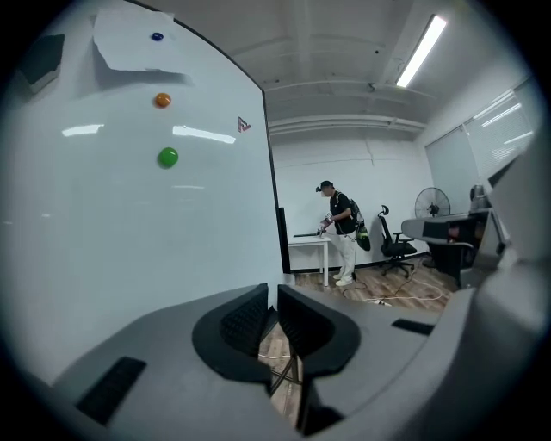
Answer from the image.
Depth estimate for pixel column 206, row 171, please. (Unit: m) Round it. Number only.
0.2
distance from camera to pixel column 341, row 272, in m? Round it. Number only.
2.0
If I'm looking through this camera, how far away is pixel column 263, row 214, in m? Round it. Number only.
0.4
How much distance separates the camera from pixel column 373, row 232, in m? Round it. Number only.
2.2
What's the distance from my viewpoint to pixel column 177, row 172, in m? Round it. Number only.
0.2
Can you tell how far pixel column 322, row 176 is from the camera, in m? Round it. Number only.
2.4
